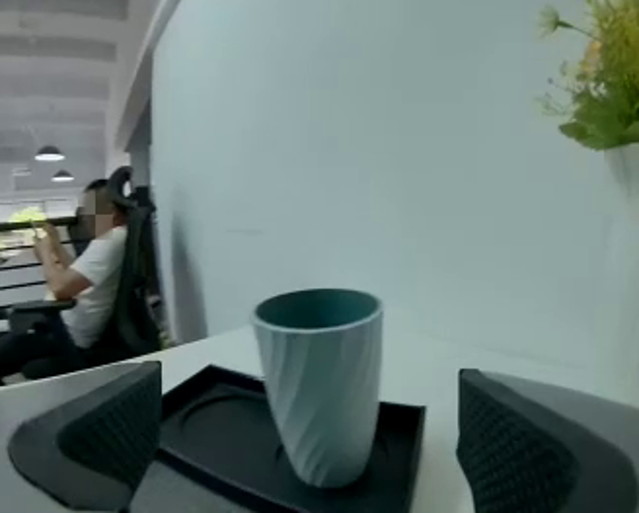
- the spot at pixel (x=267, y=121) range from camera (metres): 0.650
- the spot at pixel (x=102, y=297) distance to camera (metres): 1.005
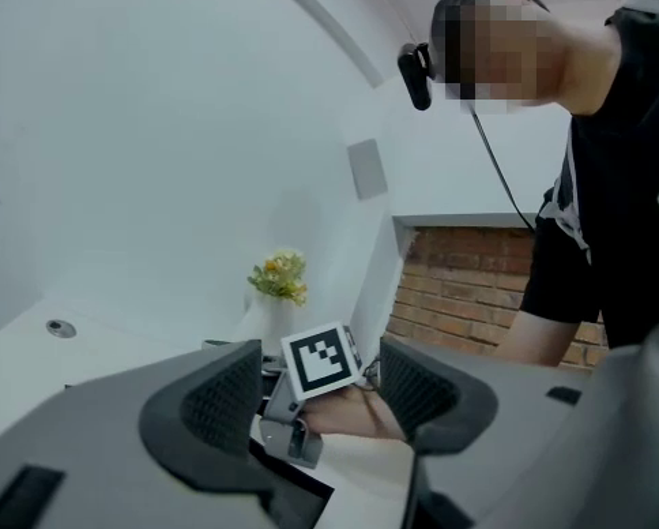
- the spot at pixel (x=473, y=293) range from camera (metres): 0.601
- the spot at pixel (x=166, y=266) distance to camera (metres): 0.418
